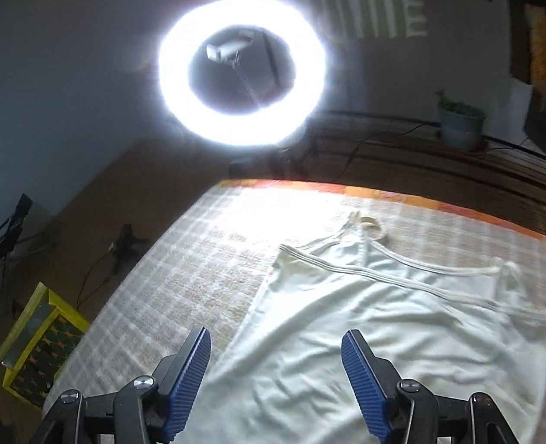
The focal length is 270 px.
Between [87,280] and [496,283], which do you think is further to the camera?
[87,280]

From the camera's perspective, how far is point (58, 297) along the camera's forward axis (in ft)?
1.867

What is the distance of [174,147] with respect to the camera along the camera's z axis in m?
1.878

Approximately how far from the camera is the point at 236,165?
1254 mm

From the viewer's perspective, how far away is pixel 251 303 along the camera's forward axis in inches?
12.49

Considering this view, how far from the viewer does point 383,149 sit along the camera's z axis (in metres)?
0.737

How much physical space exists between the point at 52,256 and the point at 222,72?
1791 mm

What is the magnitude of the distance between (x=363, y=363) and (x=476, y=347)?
216mm

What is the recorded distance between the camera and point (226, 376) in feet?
0.804

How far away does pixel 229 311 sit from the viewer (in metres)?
0.317

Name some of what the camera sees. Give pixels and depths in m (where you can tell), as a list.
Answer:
- ring light (241,69)
- potted plant (460,120): 0.556 m
- yellow crate (40,345)

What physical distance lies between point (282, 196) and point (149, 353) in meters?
0.336

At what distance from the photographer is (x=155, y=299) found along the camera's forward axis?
37.6 cm

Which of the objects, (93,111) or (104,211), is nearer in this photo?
(104,211)

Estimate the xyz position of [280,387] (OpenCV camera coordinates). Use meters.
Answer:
(0.008, 0.159, 0.221)

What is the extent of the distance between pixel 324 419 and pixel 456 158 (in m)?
0.717

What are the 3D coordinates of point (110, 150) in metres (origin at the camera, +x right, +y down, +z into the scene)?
(-1.504, -0.723, 2.097)

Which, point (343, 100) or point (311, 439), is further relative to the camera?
point (343, 100)
